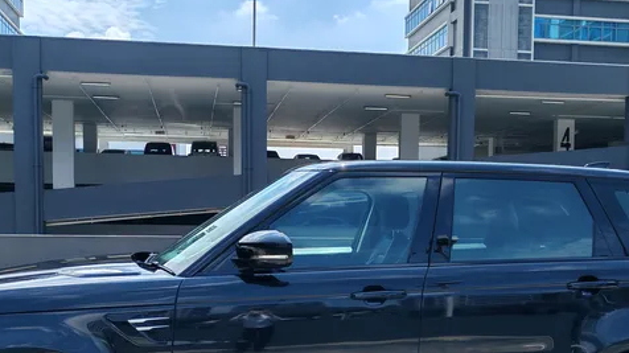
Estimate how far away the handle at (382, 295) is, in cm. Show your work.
Edge pixels: (351, 296), (406, 296)
Real size ≈ 25.8 cm
Apparent size = 406 - 351 = 55 px
Focal length ≈ 790 px
Distance = focal length × real size / apparent size = 790 × 25.8 / 55 = 370.6 cm
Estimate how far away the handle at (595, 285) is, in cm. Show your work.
Edge pixels: (566, 285), (618, 285)
Real size ≈ 25.1 cm
Apparent size = 618 - 566 = 52 px
Distance = focal length × real size / apparent size = 790 × 25.1 / 52 = 381.3 cm
